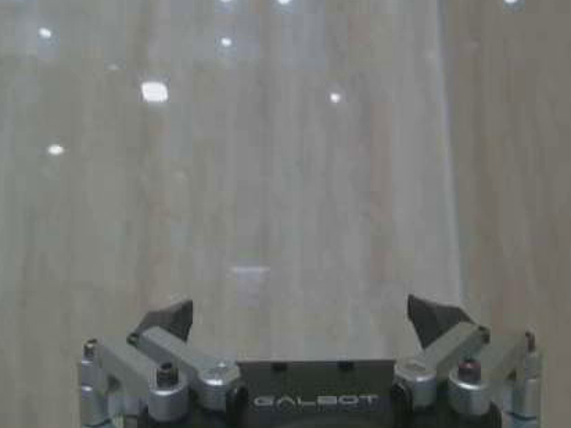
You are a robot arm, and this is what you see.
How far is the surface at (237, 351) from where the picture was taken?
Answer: Approximately 38.2 centimeters.
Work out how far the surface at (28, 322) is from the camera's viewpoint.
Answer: It's 36.3 centimeters away.
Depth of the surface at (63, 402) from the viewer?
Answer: About 35.7 centimeters.
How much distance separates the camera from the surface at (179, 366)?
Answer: Its depth is about 13.4 centimeters.
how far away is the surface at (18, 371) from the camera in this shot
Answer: Roughly 35.8 centimeters from the viewpoint.
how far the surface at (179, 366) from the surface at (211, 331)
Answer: Best guess: 25.0 centimeters.
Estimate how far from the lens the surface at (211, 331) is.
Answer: 37.9 centimeters from the camera.
